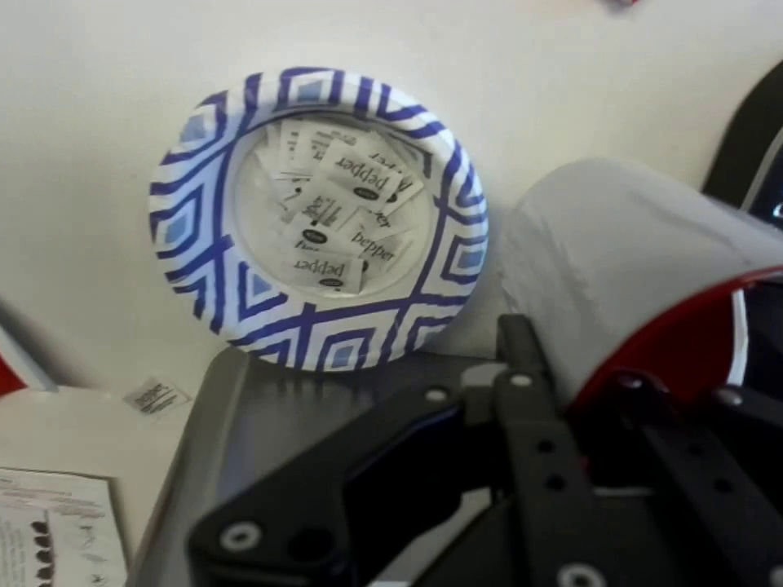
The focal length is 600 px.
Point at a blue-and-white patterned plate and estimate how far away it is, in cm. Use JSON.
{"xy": [313, 331], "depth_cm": 31.2}
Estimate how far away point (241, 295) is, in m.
0.295
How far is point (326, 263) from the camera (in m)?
0.308
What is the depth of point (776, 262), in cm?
11.5
